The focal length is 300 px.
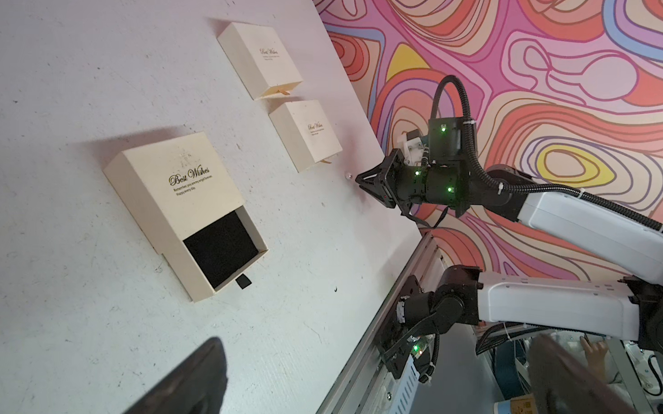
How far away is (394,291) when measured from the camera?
55.3cm

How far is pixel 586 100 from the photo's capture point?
0.53m

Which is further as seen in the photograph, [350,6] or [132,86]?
[350,6]

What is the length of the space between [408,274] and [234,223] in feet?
1.30

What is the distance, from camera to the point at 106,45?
0.31 m

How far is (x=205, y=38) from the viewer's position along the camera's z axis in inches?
16.21

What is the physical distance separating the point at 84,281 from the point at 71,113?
12.8cm

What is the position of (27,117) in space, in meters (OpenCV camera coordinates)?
(-0.218, -0.062, 0.251)

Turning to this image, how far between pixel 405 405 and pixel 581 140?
1.900 ft

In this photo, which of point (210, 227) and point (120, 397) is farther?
point (210, 227)

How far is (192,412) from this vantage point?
9.1cm

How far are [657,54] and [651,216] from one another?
0.29m

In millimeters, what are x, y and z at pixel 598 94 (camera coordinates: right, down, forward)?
(530, -208, 521)

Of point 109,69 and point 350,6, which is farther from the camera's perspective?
point 350,6

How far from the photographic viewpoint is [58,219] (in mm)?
245

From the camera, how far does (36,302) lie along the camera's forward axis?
225 millimetres

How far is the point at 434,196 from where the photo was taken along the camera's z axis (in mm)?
456

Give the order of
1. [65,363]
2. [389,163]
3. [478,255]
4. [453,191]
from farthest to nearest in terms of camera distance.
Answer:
[478,255] > [389,163] > [453,191] > [65,363]

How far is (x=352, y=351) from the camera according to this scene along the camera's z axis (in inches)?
16.83

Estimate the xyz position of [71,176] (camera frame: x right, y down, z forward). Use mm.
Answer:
(-194, -23, 259)

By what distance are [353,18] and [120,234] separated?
707mm

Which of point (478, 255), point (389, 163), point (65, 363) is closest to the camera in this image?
point (65, 363)

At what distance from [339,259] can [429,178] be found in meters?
0.18
